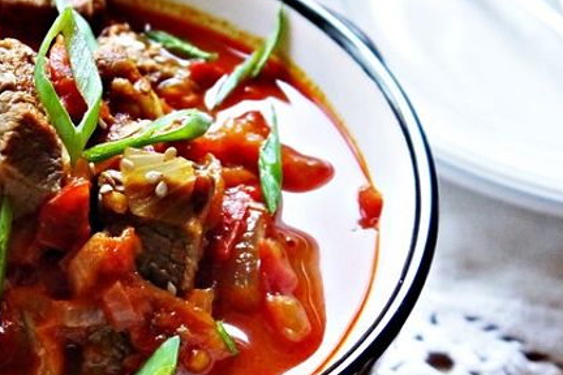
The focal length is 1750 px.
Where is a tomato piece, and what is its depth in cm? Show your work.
Location: (248, 145)
Edge pixels: (206, 132), (331, 177)
Apparent span = √((331 − 206)² + (177 − 132)²) = 133 px
True span ≈ 2.6 cm
Distance from the camera = focal length × true span ÷ apparent span = 1750 × 2.6 ÷ 133 = 34.2 cm
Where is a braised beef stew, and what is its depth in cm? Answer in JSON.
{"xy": [57, 236], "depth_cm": 30.9}
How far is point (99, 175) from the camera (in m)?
0.32
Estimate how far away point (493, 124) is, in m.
0.40
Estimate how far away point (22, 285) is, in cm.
31.1
